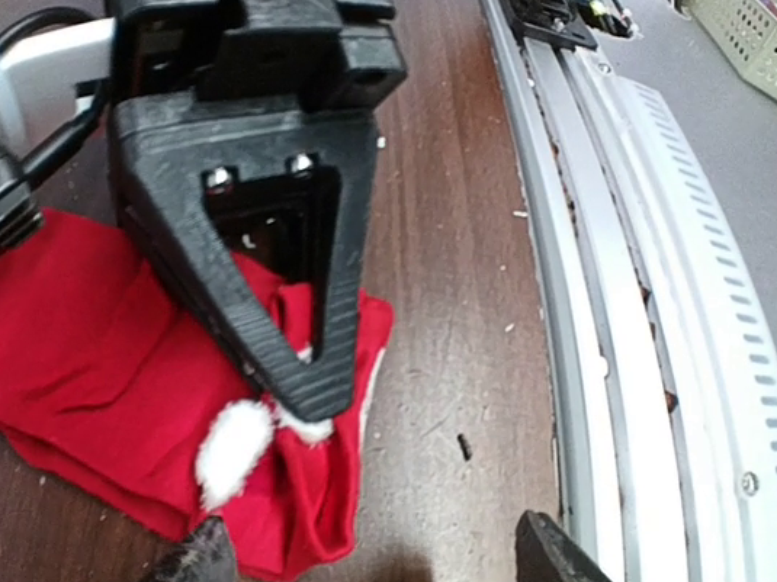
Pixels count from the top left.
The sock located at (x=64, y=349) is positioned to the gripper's left.
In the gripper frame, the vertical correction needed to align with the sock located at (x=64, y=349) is 1.7 cm up.
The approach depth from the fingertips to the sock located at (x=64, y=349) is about 4.4 cm.
